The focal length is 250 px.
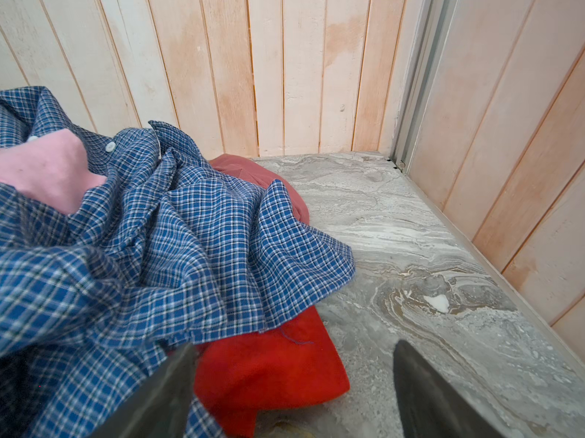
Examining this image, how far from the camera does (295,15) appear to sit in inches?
14.37

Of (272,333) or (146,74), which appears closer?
(272,333)

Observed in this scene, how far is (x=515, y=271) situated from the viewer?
294mm

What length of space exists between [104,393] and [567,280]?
381 mm

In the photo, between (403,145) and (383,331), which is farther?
(403,145)

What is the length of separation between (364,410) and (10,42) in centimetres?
61.0

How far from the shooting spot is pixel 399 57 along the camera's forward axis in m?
0.41

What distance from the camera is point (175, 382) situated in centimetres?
7.3

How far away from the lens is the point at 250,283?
163mm

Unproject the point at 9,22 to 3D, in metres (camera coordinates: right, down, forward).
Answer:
(-0.396, -0.259, 0.343)

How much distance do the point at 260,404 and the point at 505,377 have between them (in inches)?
7.00

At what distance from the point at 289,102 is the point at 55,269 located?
404 mm

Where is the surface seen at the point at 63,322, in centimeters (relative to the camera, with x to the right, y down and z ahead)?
(-8.4, 3.6, 9.3)

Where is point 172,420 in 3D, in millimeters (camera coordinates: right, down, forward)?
(-33, 52, 69)

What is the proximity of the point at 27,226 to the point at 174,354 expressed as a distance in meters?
0.12

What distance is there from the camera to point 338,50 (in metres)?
0.39

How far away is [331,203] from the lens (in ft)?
1.12

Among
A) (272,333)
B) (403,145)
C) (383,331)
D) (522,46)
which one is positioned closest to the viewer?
(272,333)

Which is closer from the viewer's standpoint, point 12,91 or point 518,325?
point 518,325

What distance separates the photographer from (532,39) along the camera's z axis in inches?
10.12

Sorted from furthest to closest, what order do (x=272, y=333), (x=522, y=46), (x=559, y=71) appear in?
(x=522, y=46)
(x=559, y=71)
(x=272, y=333)

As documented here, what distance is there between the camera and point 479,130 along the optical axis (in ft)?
1.08

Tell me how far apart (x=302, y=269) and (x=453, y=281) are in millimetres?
168
